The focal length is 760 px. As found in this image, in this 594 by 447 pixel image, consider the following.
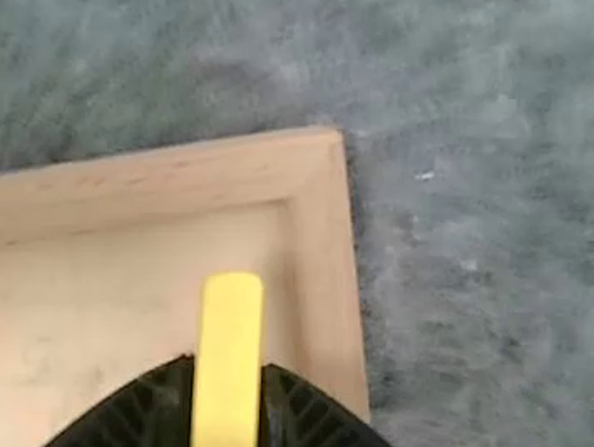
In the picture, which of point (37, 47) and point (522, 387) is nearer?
point (37, 47)

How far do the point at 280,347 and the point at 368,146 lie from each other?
4.4cm

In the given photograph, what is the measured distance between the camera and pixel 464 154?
0.494 ft

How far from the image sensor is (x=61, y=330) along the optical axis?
14.4cm

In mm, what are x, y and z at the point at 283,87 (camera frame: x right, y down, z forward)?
(-3, -25, 140)

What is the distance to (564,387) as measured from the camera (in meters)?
0.172

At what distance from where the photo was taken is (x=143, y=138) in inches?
5.42

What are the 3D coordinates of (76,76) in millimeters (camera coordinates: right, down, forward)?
(-39, -26, 133)

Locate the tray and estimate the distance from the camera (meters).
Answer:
(61, 188), 0.134 meters

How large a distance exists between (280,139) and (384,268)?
0.114 feet

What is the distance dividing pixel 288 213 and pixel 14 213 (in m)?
0.050

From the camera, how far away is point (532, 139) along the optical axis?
0.153 meters

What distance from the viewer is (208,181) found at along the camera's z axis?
13.9 cm

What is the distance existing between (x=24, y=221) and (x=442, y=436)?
0.328 ft

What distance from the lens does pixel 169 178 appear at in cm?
13.8

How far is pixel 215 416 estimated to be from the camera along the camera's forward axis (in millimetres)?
113

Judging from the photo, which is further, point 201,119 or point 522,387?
point 522,387

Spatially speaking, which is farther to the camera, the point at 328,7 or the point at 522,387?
the point at 522,387
